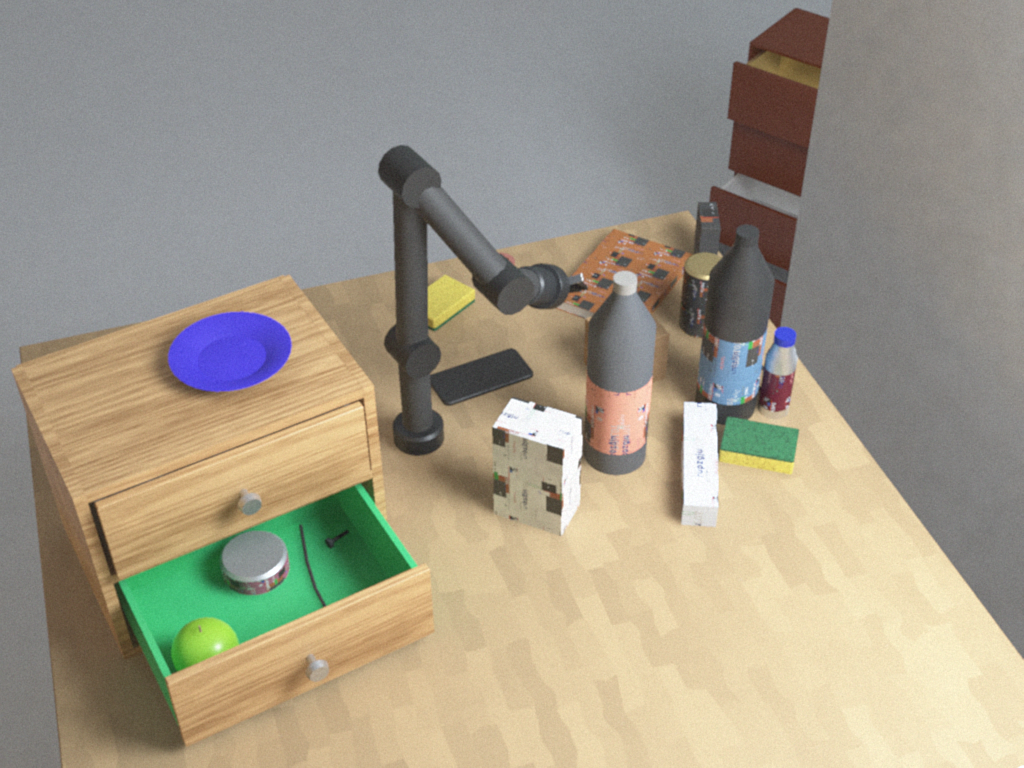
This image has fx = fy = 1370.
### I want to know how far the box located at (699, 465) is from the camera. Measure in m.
1.86 m.

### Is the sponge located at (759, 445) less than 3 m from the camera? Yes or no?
Yes.

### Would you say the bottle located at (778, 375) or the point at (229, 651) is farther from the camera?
the bottle located at (778, 375)

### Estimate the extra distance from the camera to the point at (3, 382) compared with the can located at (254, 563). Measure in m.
1.72 m farther.

